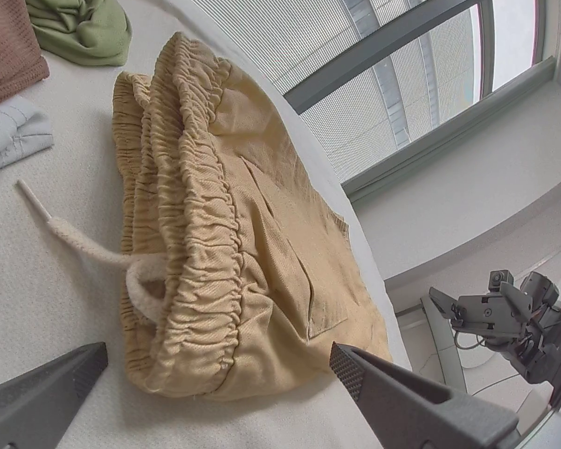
### Which of the point at (19,257) or the point at (275,11) is the shorter distance from the camera? Reply in plain English.
That would be the point at (19,257).

### distance from the point at (19,257) to the point at (275,11)? Answer in mm. Reply in plain English.
Looks like 1360mm.

### Using depth, how far is the point at (412,117) from the point at (332,414)? Answer in mm. Reply in plain English.
Roughly 2069mm in a straight line.

### What's the depth of the point at (168,298) in this frame? Answer in mm. Reply in plain English.
I'd say 65mm.

### Could you estimate how far the point at (412,117) is from the camera? Answer in mm. Reply in plain English.
About 1728mm.

### The point at (332,414) is how far from the camera? Answer in mm. Reply in plain English.
The depth is 186mm.

### Guess how far the point at (69,236) is from the lens. Answer in mm. Reply in plain English.
I'd say 67mm.

### Work out how far the point at (31,285) is from the camera's viewpoint. Answer in mm. Reply in plain English.
It's roughly 49mm from the lens.

